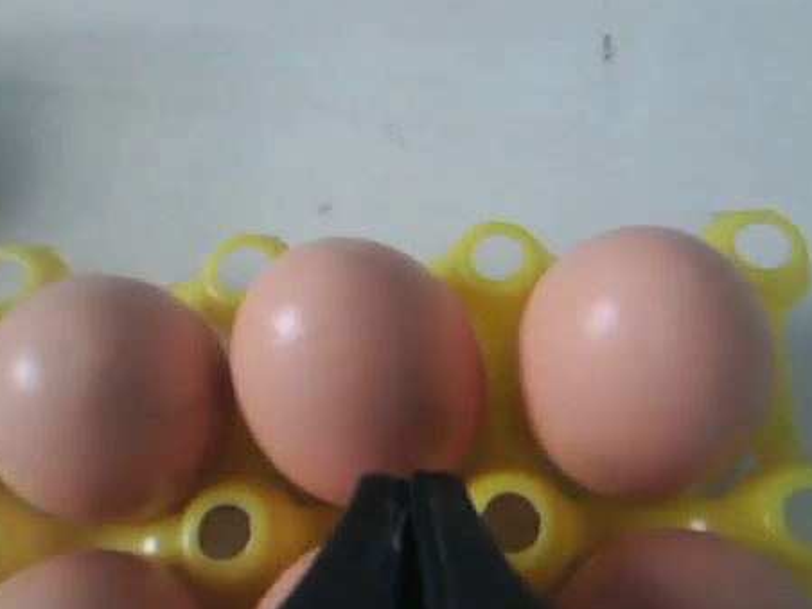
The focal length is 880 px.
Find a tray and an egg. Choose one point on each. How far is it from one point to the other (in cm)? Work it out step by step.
Tray: pixel (141, 534), depth ≈ 15.0 cm
Egg: pixel (356, 356), depth ≈ 13.1 cm
Difference across the image ≈ 4.9 cm
Depth difference = 15.0 − 13.1 = 1.9 cm
Total distance = √(difference across the image² + depth difference²) = √(4.9² + 1.9²) = 5.3 cm
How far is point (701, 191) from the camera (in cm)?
21.2
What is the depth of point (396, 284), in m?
0.139
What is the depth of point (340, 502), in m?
0.139
